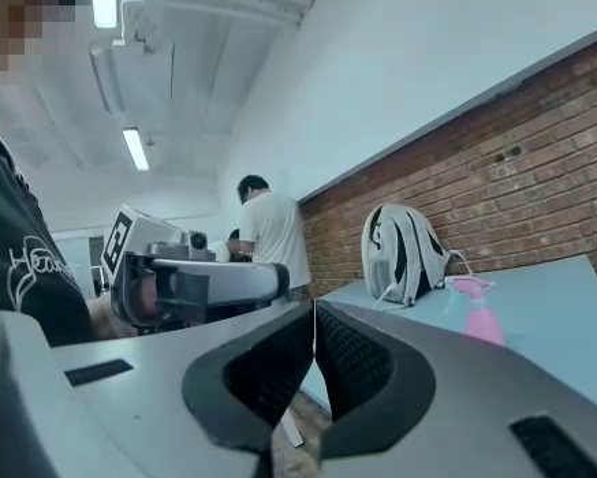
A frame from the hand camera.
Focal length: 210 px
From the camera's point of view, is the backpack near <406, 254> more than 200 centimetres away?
No
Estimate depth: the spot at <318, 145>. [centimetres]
128.1
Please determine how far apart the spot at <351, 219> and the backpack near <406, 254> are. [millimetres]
659
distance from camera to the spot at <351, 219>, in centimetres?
136.0
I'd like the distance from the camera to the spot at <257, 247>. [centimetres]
141.8
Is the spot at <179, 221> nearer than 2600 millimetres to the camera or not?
No
